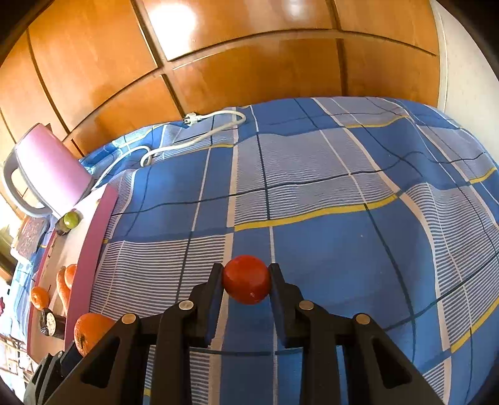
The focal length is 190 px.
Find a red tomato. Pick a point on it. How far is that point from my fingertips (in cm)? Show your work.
Where the fingertips would meet: at (246, 269), depth ≈ 12.9 cm
Red tomato: at (246, 278), depth ≈ 10.3 cm
Forward = object depth - fingertip depth = 10.3 - 12.9 = -2.6 cm
Right of the fingertips ≈ 0.0 cm
Down from the fingertips ≈ -0.2 cm
Distance = √(forward² + right² + down²) = √((-2.6)² + 0.0² + (-0.2)²) = 2.6 cm
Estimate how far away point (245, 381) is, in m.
0.088
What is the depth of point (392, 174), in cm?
16.2
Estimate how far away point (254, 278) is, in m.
0.103
